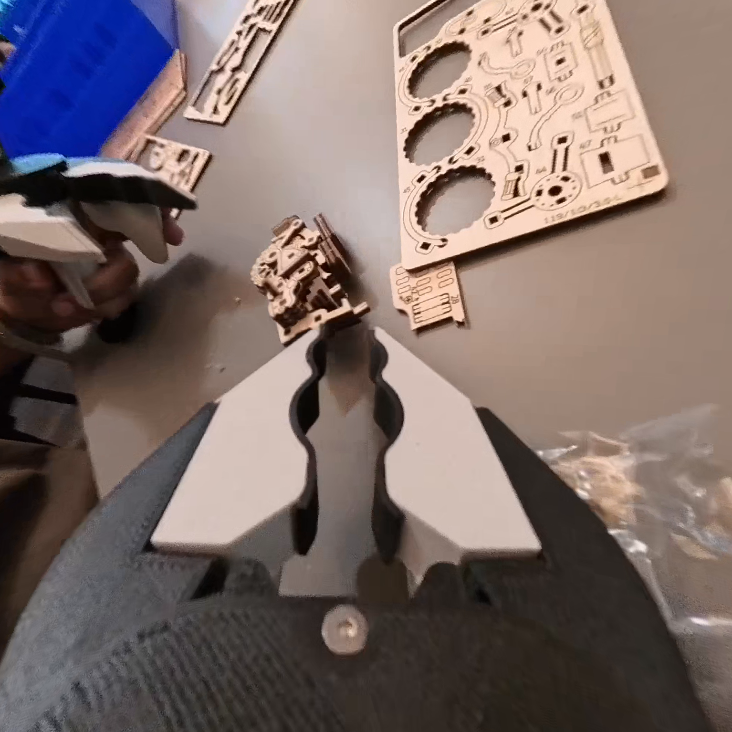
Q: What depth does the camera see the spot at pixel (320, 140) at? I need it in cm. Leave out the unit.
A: 23.6
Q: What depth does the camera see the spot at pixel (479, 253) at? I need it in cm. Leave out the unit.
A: 15.5
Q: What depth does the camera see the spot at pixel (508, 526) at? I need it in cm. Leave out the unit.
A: 6.8
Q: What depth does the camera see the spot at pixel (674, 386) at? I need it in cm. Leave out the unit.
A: 11.1
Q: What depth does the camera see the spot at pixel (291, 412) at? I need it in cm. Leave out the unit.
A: 9.1
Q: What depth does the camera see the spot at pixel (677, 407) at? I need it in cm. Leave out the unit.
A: 10.9
